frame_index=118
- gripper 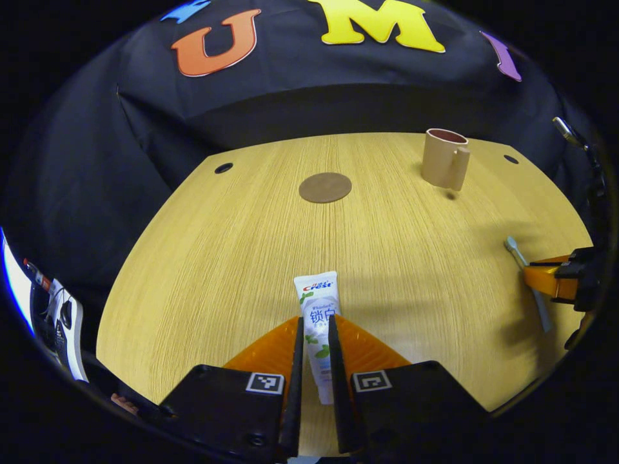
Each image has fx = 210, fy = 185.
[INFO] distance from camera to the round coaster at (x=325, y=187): 35.3 cm
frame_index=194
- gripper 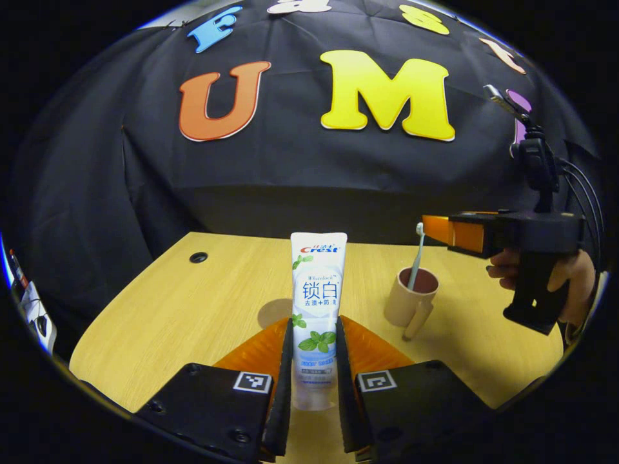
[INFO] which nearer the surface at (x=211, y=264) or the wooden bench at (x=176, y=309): the wooden bench at (x=176, y=309)
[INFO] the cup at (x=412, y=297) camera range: 26.0 cm
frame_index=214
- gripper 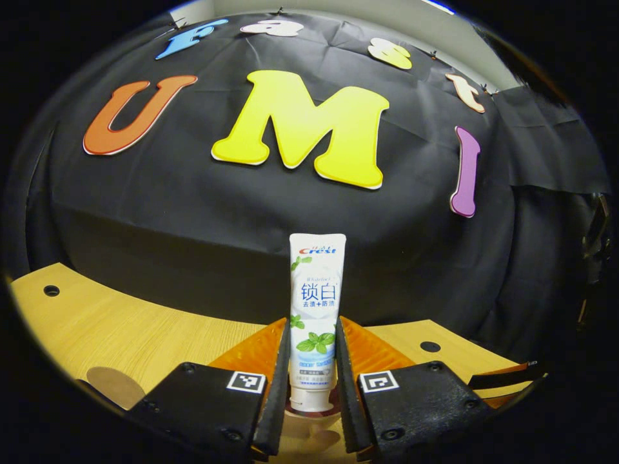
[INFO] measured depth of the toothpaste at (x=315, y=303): 11.7 cm
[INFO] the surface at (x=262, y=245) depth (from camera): 36.4 cm
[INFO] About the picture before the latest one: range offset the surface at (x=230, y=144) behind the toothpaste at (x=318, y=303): 37.8 cm
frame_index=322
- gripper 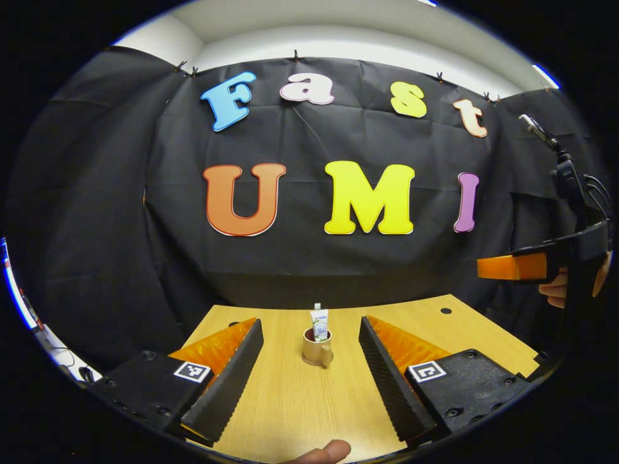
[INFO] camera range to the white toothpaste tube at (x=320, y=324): 49.2 cm
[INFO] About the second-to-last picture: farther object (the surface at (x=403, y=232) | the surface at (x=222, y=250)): the surface at (x=403, y=232)
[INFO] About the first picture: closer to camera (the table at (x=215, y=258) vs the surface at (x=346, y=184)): the table at (x=215, y=258)
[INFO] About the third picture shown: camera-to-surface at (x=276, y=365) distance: 7.6 cm
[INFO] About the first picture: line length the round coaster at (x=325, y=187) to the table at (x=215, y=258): 22.7 cm
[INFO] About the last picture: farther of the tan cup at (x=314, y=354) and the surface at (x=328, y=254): the surface at (x=328, y=254)
